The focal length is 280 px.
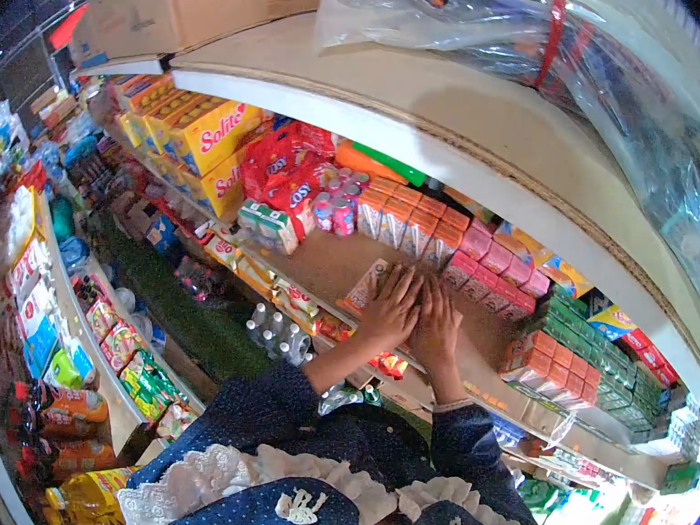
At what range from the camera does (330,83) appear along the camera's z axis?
168mm

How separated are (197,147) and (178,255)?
117.5 cm

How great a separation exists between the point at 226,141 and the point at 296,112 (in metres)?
0.401

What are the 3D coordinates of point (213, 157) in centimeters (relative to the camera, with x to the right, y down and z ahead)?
(-29.2, -22.7, 51.8)

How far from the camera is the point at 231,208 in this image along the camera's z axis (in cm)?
61.2

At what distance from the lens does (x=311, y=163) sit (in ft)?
1.875

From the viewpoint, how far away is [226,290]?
140.0 centimetres

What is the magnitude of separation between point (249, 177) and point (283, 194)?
0.123 meters

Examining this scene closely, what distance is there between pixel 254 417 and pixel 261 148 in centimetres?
82.1

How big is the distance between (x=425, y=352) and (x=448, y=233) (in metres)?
0.217

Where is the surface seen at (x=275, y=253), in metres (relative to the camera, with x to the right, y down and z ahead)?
(-0.165, -0.021, 0.609)

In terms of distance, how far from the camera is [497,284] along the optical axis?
1.591ft

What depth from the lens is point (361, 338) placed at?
1.434 feet

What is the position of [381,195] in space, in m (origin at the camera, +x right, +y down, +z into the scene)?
(0.060, -0.128, 0.526)

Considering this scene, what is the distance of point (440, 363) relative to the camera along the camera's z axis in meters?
0.416

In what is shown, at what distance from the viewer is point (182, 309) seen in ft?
4.466

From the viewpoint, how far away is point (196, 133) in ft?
1.428
